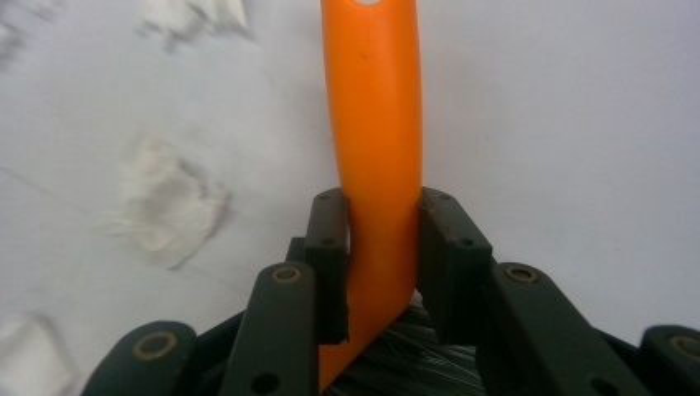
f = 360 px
Input: depth of point column 441, row 111
Tell me briefly.
Output: 138 millimetres or so.
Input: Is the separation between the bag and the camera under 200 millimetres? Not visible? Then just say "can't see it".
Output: can't see it
Input: Does the camera see the orange handle from a shorter distance than point column 654, row 314? Not visible? Then just say "can't see it".
Output: Yes.
Input: Where along the depth axis is the dark bristles, counting from the camera? Tell me briefly. Not visible? Then just say "can't see it".
Output: Close to 131 millimetres.
